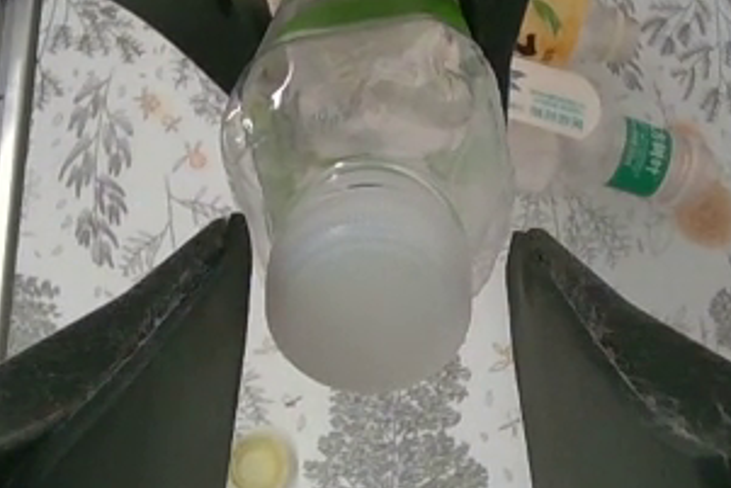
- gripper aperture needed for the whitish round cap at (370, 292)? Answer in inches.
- 1.2 in
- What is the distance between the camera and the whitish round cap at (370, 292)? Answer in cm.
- 14.7 cm
